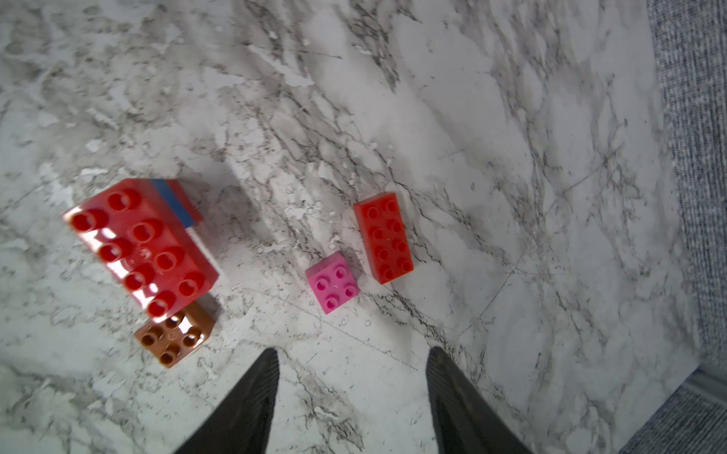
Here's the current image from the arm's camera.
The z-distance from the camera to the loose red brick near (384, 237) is 0.200 m.
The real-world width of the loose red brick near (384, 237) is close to 0.035 m.
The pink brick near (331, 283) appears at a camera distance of 0.195 m.
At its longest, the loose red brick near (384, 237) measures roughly 0.066 m.
